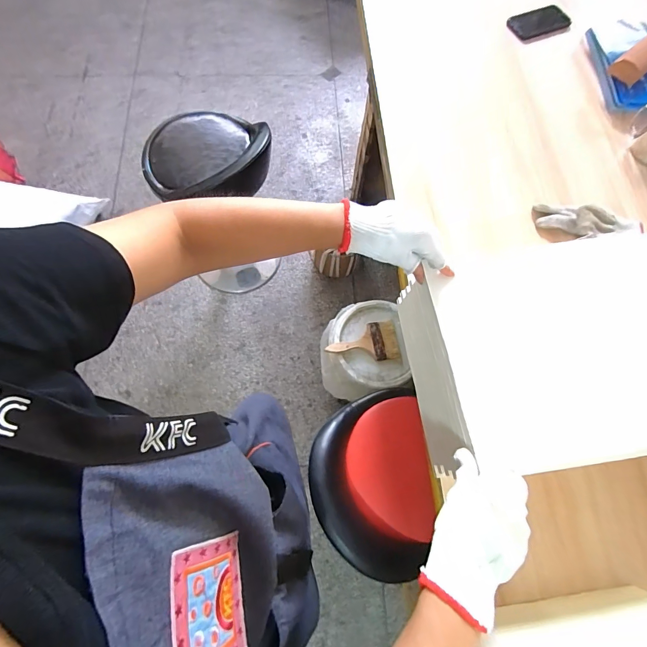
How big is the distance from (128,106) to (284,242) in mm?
1867

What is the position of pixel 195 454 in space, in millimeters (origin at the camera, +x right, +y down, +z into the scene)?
(-95, 97, 264)

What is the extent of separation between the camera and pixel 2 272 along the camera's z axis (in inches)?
7.98

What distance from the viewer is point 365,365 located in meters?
0.929

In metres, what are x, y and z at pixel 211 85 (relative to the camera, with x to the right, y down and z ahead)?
(-0.575, -1.218, 1.802)

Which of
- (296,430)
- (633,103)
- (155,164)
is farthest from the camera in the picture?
(296,430)

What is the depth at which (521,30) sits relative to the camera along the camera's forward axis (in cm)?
82.1

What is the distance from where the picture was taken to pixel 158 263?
32.4 cm

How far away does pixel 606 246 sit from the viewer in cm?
48.0

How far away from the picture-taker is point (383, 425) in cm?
82.7

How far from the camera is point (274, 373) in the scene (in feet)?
4.469

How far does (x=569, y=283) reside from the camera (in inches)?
18.63

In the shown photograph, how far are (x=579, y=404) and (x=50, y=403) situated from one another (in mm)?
518

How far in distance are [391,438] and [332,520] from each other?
230mm

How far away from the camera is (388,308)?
986 mm

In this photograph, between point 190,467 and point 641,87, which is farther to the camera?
point 641,87

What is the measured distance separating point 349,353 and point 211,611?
708 millimetres

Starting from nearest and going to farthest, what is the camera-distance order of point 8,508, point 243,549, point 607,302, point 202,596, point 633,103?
1. point 8,508
2. point 202,596
3. point 243,549
4. point 607,302
5. point 633,103

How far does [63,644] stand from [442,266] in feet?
1.432

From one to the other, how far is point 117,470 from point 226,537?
116 millimetres

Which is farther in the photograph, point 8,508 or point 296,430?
point 296,430

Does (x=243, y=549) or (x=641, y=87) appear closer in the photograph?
(x=243, y=549)

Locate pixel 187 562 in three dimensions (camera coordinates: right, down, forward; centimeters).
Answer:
(-9.2, 16.2, 24.1)
